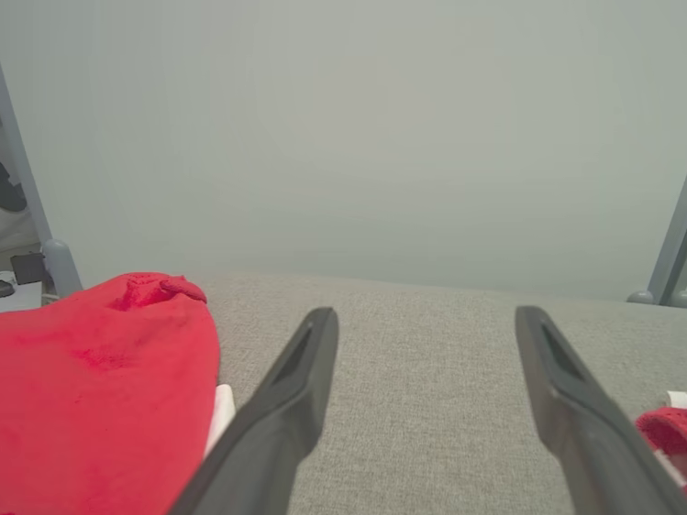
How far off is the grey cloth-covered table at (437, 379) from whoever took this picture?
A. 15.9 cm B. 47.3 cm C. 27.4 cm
C. 27.4 cm
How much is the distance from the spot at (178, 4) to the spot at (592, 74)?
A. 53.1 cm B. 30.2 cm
A. 53.1 cm
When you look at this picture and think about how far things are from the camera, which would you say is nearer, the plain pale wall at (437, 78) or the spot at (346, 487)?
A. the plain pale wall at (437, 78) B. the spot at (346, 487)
B. the spot at (346, 487)
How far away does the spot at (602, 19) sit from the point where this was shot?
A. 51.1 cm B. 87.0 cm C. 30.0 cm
A. 51.1 cm
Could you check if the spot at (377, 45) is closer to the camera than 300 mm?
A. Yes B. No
B. No
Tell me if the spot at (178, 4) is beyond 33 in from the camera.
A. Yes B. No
B. No
